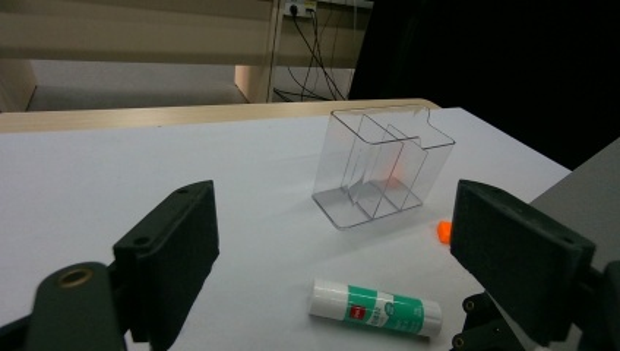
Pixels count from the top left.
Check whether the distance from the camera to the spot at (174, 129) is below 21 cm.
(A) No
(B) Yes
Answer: A
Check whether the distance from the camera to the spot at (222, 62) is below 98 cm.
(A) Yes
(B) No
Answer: B
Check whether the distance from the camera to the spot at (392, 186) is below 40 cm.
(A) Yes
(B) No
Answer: A
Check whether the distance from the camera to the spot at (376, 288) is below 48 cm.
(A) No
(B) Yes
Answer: B
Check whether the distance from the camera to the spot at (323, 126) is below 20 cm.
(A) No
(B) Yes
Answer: A
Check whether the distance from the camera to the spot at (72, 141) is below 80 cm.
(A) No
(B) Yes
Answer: B
